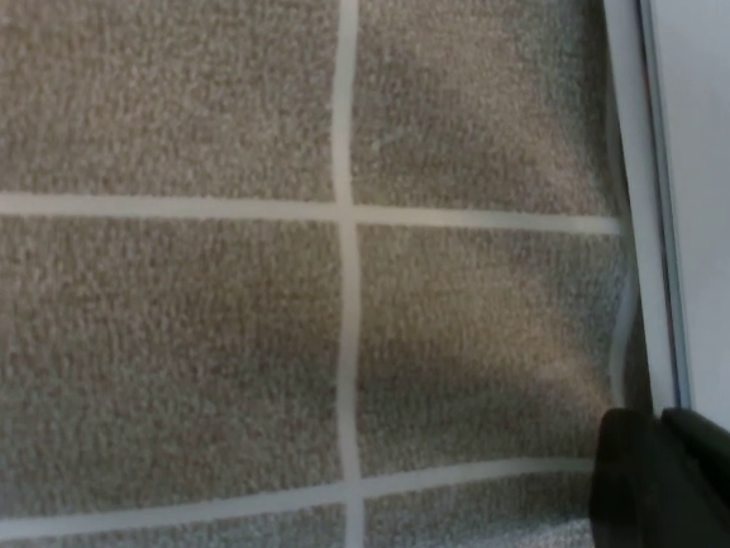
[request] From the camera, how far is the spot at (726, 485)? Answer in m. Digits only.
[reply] 0.090
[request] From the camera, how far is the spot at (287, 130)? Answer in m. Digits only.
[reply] 0.110
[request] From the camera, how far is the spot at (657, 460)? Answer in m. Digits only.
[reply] 0.095
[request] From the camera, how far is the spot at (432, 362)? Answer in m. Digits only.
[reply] 0.116
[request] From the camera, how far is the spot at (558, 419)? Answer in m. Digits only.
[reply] 0.122
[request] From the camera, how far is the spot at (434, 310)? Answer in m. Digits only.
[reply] 0.116
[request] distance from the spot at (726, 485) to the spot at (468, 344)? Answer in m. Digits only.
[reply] 0.040
